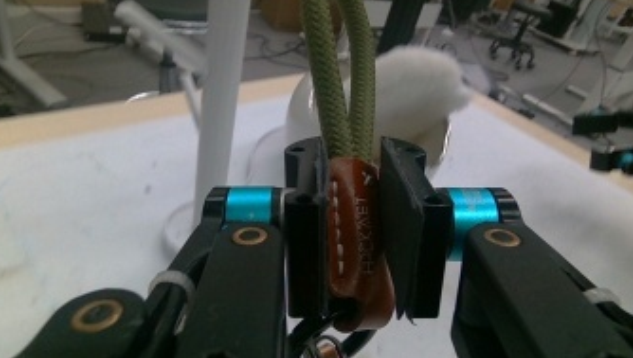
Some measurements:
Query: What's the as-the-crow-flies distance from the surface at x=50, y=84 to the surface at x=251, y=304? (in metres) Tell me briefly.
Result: approx 1.811 m
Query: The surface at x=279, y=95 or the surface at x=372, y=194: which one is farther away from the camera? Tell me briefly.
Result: Probably the surface at x=279, y=95.
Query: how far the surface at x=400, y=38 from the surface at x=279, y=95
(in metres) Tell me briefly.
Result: Looks like 1.025 m.
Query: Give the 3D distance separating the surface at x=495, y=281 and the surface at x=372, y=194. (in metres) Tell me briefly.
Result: ~0.043 m
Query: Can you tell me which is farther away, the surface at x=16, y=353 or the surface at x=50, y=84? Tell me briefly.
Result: The surface at x=50, y=84 lies farther out.
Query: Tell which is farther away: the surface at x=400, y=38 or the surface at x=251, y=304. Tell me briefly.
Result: The surface at x=400, y=38 is further.
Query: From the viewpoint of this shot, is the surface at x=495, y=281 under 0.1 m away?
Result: Yes
